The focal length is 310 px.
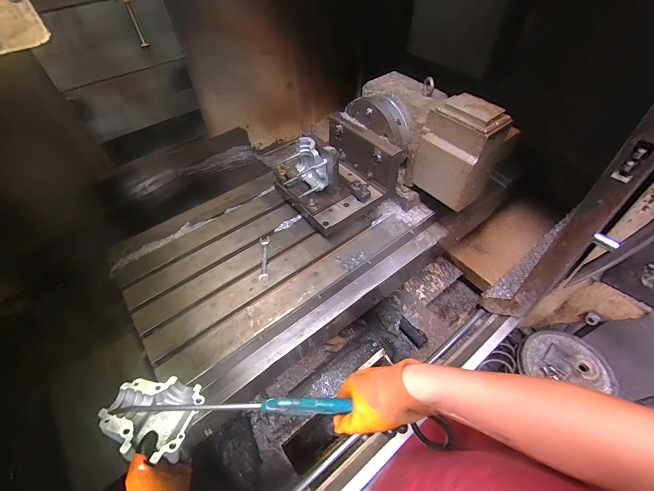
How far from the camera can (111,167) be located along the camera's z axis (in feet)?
5.285

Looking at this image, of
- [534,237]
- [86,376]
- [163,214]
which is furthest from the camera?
[163,214]

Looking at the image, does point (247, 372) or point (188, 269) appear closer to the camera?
point (247, 372)

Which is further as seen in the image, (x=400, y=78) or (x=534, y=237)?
(x=534, y=237)

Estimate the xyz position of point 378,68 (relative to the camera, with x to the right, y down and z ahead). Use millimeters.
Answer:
(295, -1011, 1789)

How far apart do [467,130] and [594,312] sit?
27.44 inches

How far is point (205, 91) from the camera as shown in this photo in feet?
5.858

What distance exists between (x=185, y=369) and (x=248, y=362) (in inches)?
6.50

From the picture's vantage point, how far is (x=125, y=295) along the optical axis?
3.158ft

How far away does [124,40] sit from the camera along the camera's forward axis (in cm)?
133.9

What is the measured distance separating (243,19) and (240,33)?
70mm

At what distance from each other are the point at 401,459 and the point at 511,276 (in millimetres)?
768

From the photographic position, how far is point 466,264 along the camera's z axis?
1665 mm

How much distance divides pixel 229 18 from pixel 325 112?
0.846m

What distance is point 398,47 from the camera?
183.7cm

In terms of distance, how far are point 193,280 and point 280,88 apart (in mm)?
1579

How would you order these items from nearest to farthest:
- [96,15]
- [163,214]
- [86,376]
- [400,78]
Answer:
[86,376] < [400,78] < [96,15] < [163,214]

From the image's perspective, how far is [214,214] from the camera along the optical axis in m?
1.215

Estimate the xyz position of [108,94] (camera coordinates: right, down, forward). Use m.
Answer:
(-0.990, -0.683, 1.417)

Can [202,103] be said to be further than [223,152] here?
No

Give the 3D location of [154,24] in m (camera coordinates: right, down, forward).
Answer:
(-0.738, -0.948, 1.341)

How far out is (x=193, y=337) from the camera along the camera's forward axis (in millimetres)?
873

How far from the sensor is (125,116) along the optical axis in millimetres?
1508
